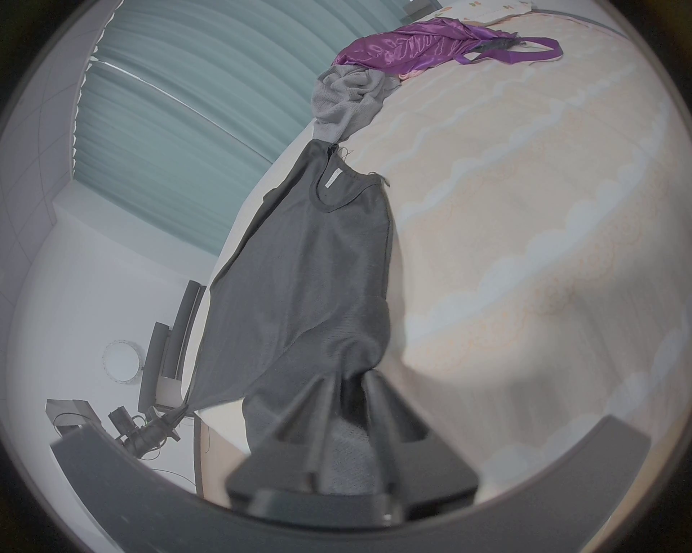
Compute the depth of point <219, 193> in camera coordinates. (in centimetres) Answer: 157.8
What depth would a depth sensor at the camera report for point <492, 229> (centimetres)? Answer: 8.4
What distance separates point <234, 368> from the camera (centimetres)? Answer: 22.4
Can you tell how far point <444, 309> is from the camera (centimetres)? Answer: 8.9
Is point <296, 210> nearer than 40 centimeters to the camera or not? Return a boolean. Answer: true
Tell me the distance from the viewpoint to point <243, 147>. (in centimetres) Answer: 126.8
What is the direct line distance between point <325, 266> and point <296, 210> (centimetres)? Answer: 16.3
how far between point <243, 147> and point <492, 229>
(in centimetres) Answer: 185.4
